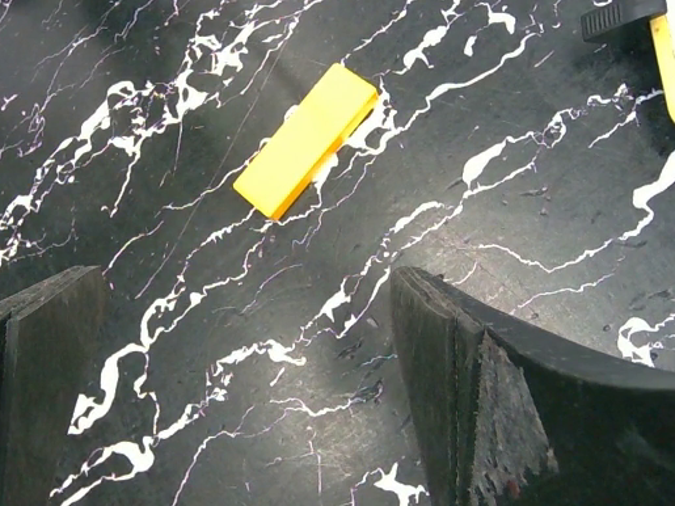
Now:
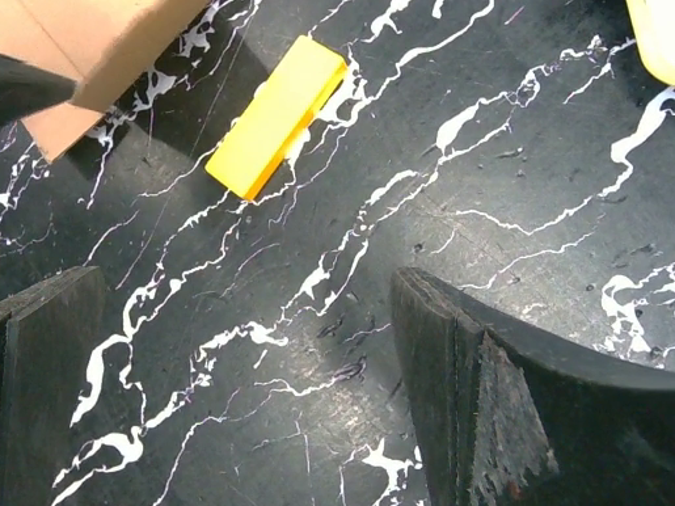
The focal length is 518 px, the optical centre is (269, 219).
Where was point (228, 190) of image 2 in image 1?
[254, 209]
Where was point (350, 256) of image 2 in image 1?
[372, 281]
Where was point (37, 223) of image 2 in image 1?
[58, 227]
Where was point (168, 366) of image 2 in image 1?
[184, 378]
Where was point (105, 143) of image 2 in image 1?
[132, 153]
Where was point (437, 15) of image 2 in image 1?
[468, 52]
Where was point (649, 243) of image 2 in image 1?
[666, 288]
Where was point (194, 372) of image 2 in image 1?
[210, 386]
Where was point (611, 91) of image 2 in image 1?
[635, 138]
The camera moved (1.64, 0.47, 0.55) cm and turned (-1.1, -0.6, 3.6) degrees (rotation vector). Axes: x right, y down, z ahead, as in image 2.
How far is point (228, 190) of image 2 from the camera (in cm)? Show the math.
In image 1: (254, 209)
Lens distortion: small
Without the rotation = (254, 209) rotated by (1.1, 0.6, -3.6) degrees = (259, 200)
Parallax in x = 259 - 228 = 31 px
Pixels from centre = 259 - 269 = -10 px
Depth = (focal length · move right - pixels from centre · move ahead) / parallax = (518 · 1.64 - (-10) · 0.55) / 31 = (849.52 - (-5.5)) / 31 = 855.02 / 31 = 27.6 cm
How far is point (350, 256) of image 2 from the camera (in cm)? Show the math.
In image 1: (372, 281)
Lens distortion: small
Without the rotation = (372, 281) rotated by (1.1, 0.6, -3.6) degrees = (381, 264)
Parallax in x = 381 - 350 = 31 px
Pixels from centre = 381 - 269 = 112 px
Depth = (focal length · move right - pixels from centre · move ahead) / parallax = (518 · 1.64 - 112 · 0.55) / 31 = (849.52 - 61.6) / 31 = 787.92 / 31 = 25.4 cm
